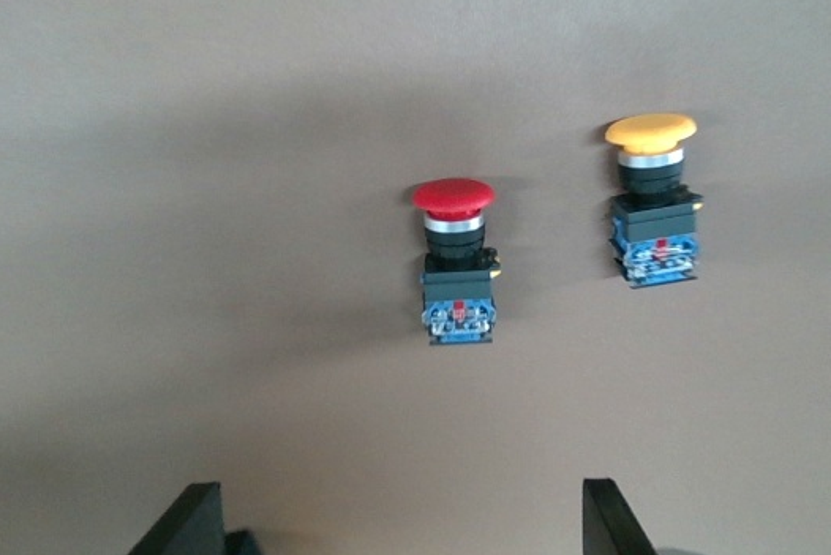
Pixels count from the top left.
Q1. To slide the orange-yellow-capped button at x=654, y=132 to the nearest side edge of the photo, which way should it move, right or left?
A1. Right

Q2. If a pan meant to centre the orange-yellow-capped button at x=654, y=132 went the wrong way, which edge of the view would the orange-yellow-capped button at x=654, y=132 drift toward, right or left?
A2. Right

